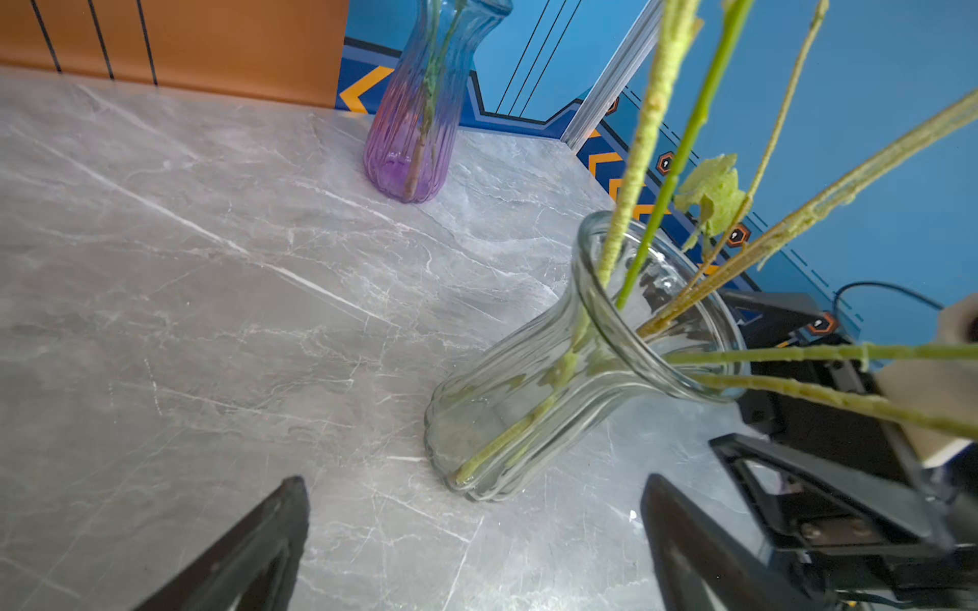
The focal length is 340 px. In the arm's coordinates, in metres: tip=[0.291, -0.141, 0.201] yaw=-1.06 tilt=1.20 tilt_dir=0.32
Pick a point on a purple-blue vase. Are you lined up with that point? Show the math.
Purple-blue vase: at (415, 121)
Spot straight below the gripper: (348, 562)
Offset right in the image ≈ -0.025 m, ignoring height (the point only appears right of the landing spot because of the viewpoint)
Offset up in the image ≈ 0.365 m
Image right, in the arm's axes = (cos(yaw), sin(yaw)) = (cos(-1.06), sin(-1.06)) = (0.489, -0.872)
Image up, in the arm's axes = (-sin(yaw), cos(yaw)) = (0.872, 0.489)
Move = offset right × image right + offset up × image up = -0.025 × (0.489, -0.872) + 0.365 × (0.872, 0.489) = (0.306, 0.200) m
Goal = tip + move = (0.291, -0.141) + (0.306, 0.200) = (0.597, 0.059) m
Distance to move = √(0.306² + 0.200²) = 0.366 m
Lined up (within 0.02 m)? 0.366 ≥ 0.02, so no
